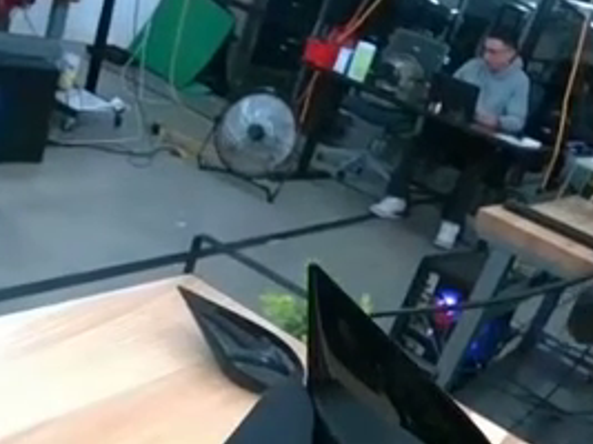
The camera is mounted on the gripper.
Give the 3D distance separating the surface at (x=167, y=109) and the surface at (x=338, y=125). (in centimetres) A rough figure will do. 133
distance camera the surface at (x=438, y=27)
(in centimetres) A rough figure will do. 461
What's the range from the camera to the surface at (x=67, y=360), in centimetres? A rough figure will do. 38
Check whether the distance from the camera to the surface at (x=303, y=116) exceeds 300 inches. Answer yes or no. No
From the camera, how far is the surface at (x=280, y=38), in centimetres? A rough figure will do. 523
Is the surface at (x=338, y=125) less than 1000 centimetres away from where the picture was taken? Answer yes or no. Yes
